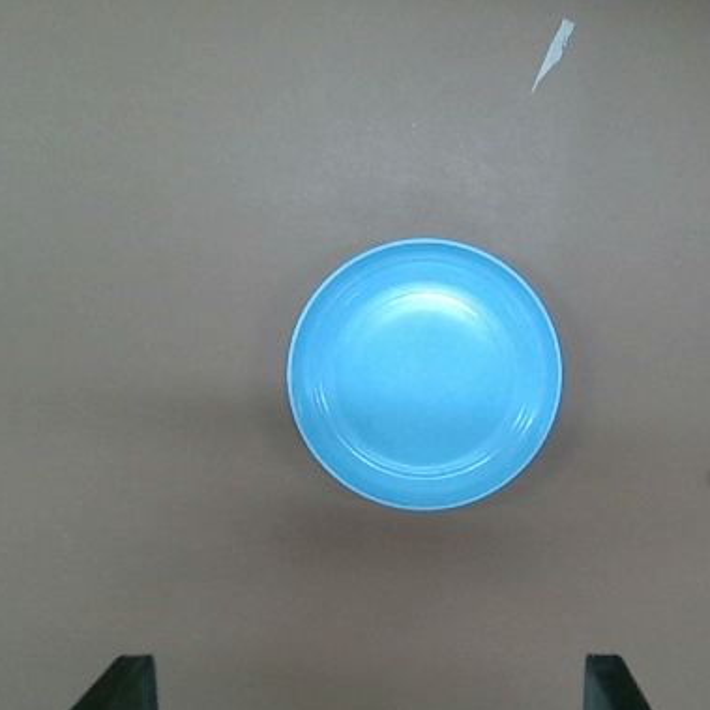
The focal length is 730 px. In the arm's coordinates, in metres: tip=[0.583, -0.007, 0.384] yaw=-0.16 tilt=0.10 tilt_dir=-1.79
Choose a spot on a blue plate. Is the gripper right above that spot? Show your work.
Blue plate: at (426, 358)
Where the gripper would land: (406, 383)
Gap right in the image ~ 0.014 m
Gap up in the image ~ 0.019 m
Image right, in the arm's axes = (cos(yaw), sin(yaw)) = (cos(-0.16), sin(-0.16)) = (0.987, -0.159)
Image up, in the arm's axes = (-sin(yaw), cos(yaw)) = (0.159, 0.987)
Move = gap right * image right + gap up * image up = 0.014 * (0.987, -0.159) + 0.019 * (0.159, 0.987) = (0.017, 0.017) m
Goal = tip + move = (0.583, -0.007) + (0.017, 0.017) = (0.600, 0.010) m
Distance to move = sqrt(0.017**2 + 0.017**2) = 0.024 m
Lined up (within 0.02 m)? 0.024 >= 0.02, so no
